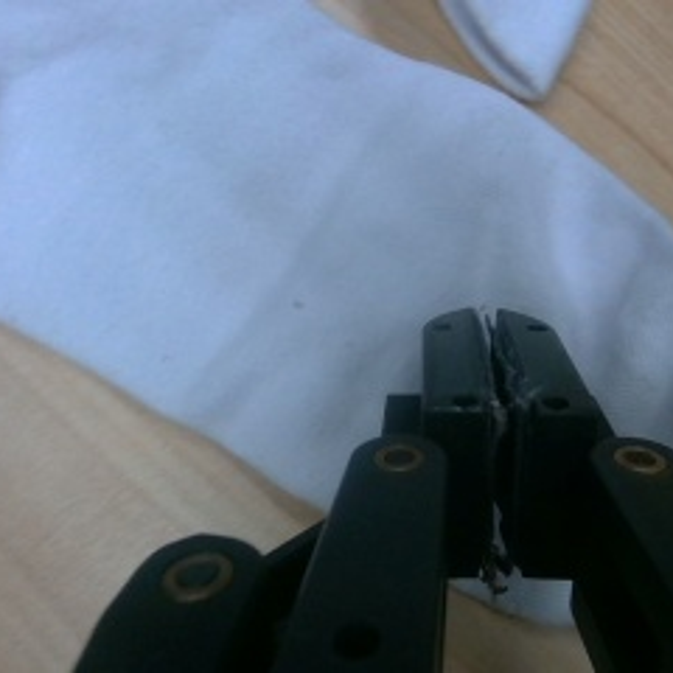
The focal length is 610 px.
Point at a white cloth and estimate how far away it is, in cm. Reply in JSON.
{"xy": [211, 192], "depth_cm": 11.3}
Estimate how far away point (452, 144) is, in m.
0.122
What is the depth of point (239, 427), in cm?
10.7
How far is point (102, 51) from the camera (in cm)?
11.5
